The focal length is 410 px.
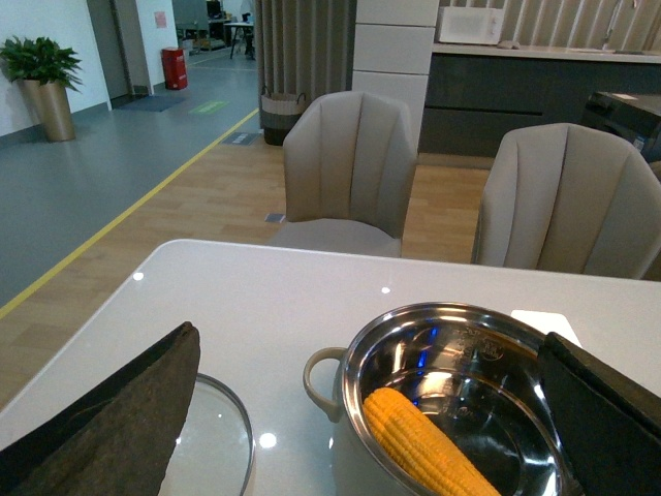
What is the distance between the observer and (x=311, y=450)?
0.461 m

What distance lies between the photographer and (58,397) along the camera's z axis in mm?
513

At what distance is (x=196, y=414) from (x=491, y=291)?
533 millimetres

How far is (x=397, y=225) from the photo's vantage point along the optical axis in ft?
4.796

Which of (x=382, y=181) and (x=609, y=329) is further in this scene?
(x=382, y=181)

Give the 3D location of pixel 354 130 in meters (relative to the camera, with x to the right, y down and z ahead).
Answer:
(0.083, -0.419, 1.398)

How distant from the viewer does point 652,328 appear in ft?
2.204

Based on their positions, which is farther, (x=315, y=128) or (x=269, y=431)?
(x=315, y=128)

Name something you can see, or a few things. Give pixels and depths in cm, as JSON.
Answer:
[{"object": "pot", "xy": [454, 332], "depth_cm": 44.8}]

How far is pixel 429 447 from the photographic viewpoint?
13.25 inches

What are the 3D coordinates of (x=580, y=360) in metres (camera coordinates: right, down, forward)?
(0.053, 0.022, 0.087)

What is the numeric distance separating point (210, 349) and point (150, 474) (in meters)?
0.544

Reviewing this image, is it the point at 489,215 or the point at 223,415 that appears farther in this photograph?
the point at 489,215

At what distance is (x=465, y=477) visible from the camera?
12.38 inches

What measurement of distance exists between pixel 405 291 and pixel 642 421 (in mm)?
673

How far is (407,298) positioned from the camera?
0.723m

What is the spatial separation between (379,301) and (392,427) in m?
0.362

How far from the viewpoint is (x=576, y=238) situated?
1.130 m
